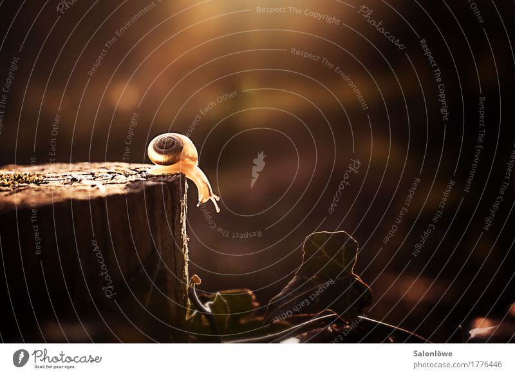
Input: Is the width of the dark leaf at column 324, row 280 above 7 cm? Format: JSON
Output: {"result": false}
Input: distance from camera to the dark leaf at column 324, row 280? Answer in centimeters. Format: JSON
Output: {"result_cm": 23.9}
